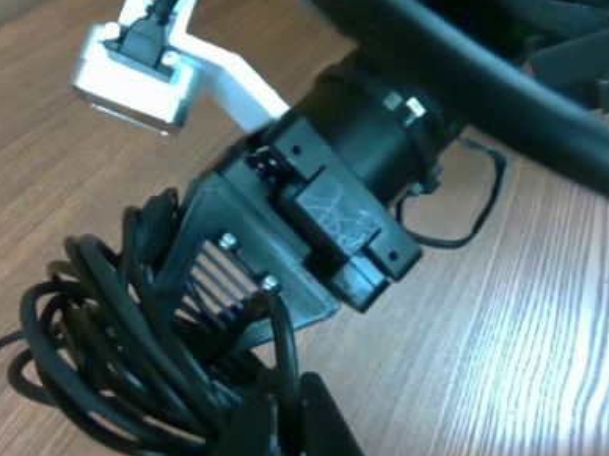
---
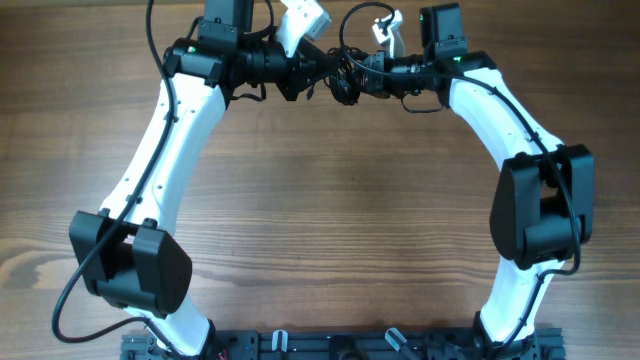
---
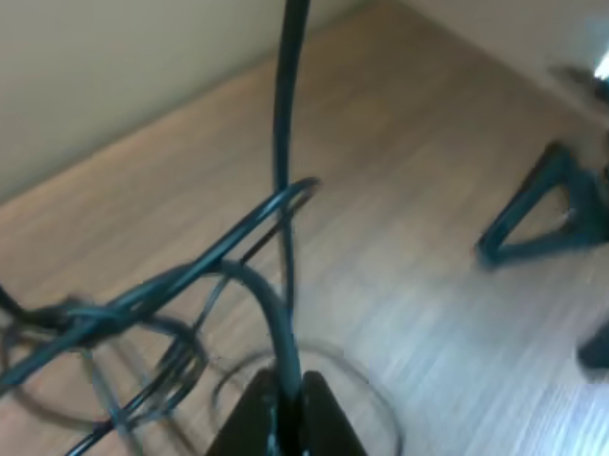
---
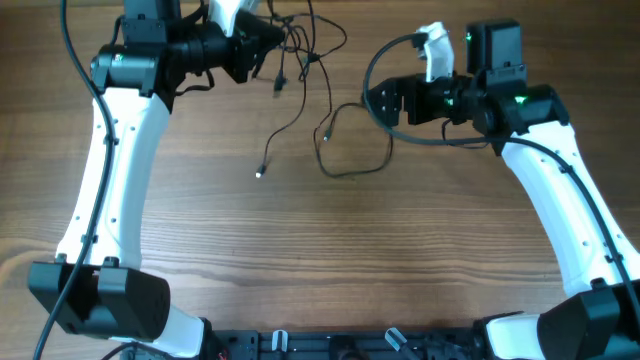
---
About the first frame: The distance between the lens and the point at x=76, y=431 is 31 centimetres.
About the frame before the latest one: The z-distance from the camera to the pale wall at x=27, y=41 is 40 centimetres.
